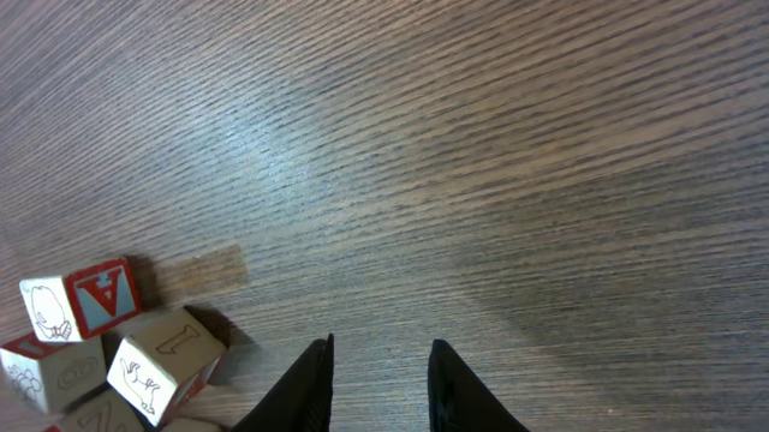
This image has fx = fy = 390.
The gripper needs to line up with the red-lettered cube located at 170,354; what side-to-side move does that take? Answer in inches. No need to be exact.
Answer:
Left 3 in.
The gripper needs to line up with the red-faced cube located at 81,301; what side-to-side move does that take? Answer in inches. No need to be exact.
Answer:
Left 5 in.
Along the gripper's axis, how far is the red-lettered cube located at 170,354 ahead of the jaws? Answer in inches. No need to be exact.
Answer:
Roughly 2 in.
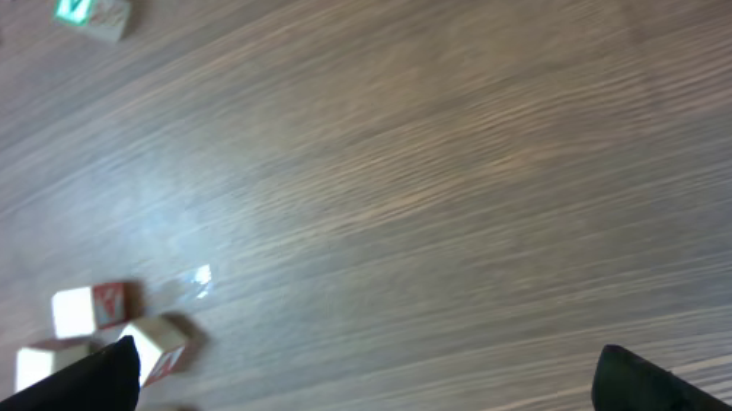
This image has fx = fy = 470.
The gripper needs to line up with the red-faced cube located at 88,306; what side-to-side move does that take? Answer in inches. No need to be exact.
Answer:
Left 7 in.
Along the gripper's axis, how far is the red-faced cube located at 88,306 ahead of the jaws? Answer in inches. No need to be exact.
Answer:
Roughly 7 in.
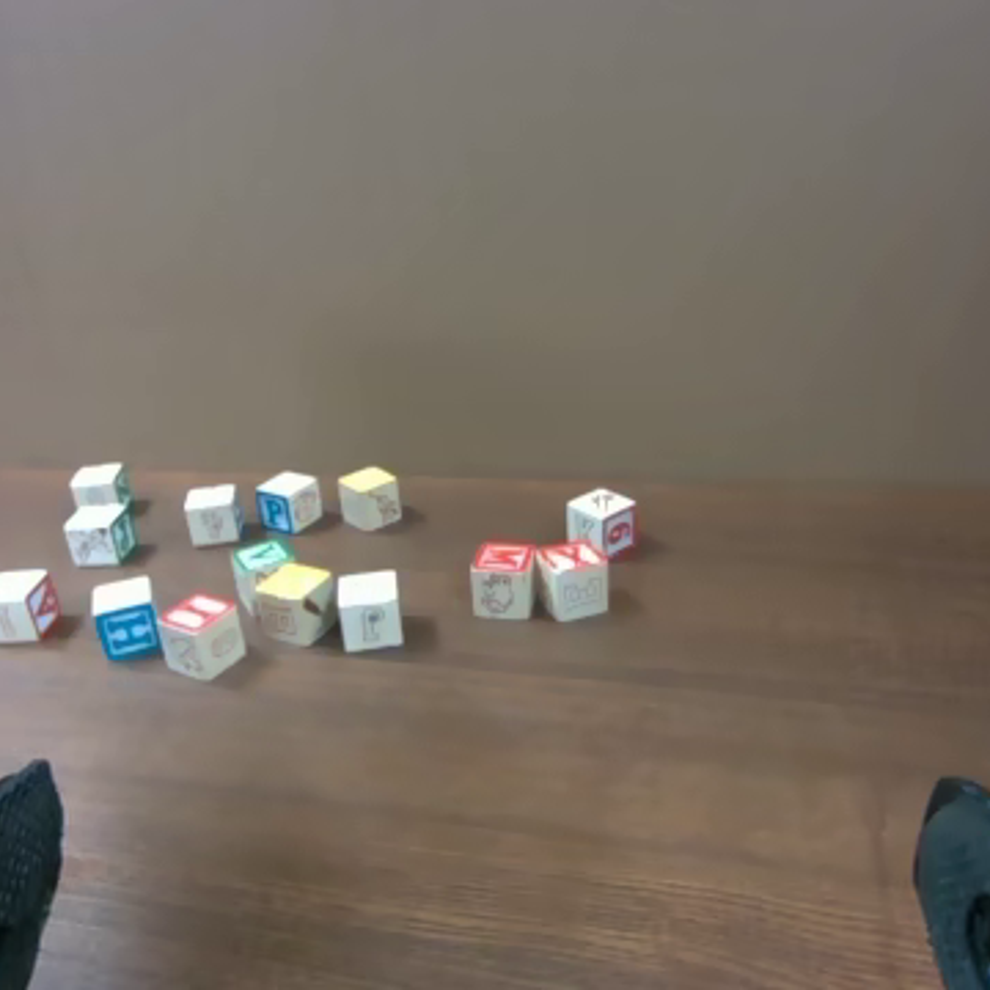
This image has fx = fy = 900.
The gripper needs to line up with the red-faced cube located at 202,622; what side-to-side move does that take? Answer in inches. No need to be exact.
Answer:
Left 6 in.
Along the gripper's axis, how far is the red-faced cube located at 202,622 ahead of the jaws? Answer in inches. No need to be exact.
Answer:
Roughly 12 in.
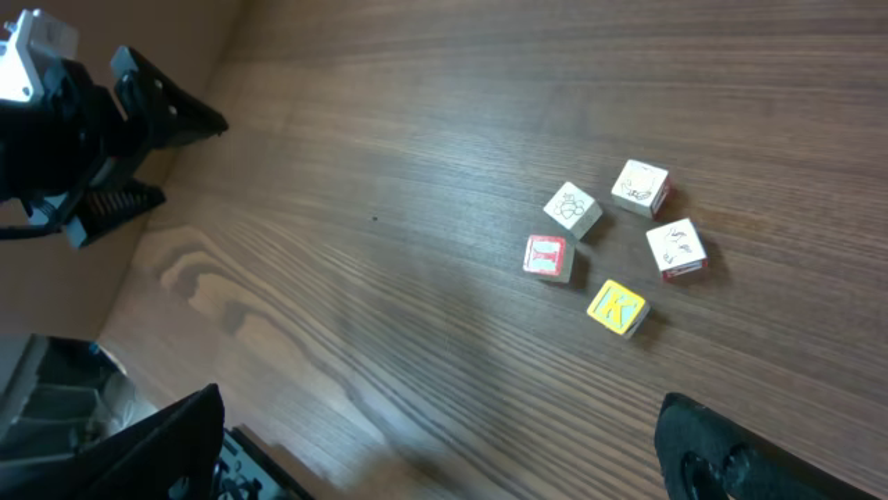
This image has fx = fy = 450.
The gripper needs to line up with the red-faced cube located at 547,254; what side-to-side move does that take? Answer in inches. No need to be exact.
Answer:
Right 3 in.
Along the gripper's axis, how far is the cream cube located at 572,207 ahead of the jaws? Answer in inches. No need to be exact.
Answer:
Roughly 10 in.
